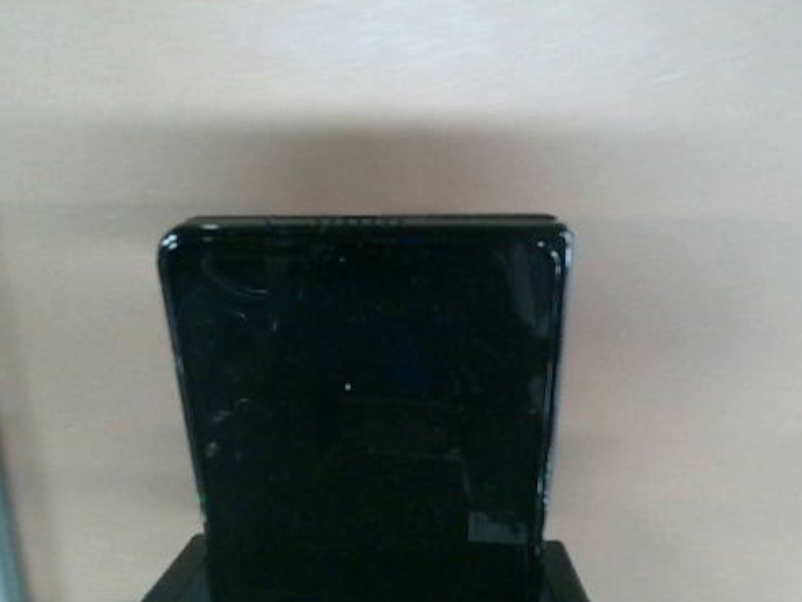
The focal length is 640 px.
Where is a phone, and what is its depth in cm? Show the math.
Location: (367, 359)
Edges: (195, 469), (548, 469)
Span in the image = 548 - 195 = 353 px
Real span ~ 7.0 cm
Depth = focal length * real span / span in the image = 640 * 7.0 / 353 = 12.7 cm
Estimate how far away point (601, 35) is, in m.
0.16
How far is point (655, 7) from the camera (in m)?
0.15
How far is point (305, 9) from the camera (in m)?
0.15
